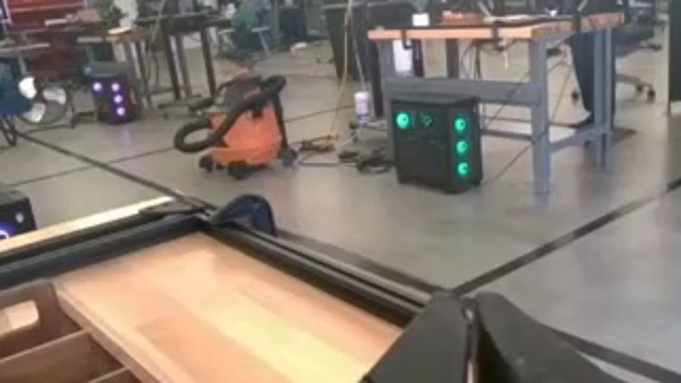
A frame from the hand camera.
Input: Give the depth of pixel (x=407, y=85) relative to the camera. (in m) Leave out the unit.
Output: 3.55
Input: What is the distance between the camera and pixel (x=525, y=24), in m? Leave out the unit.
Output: 2.94
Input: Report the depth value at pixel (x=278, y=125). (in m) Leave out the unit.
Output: 3.70
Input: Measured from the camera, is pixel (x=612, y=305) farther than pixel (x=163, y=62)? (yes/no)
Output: no
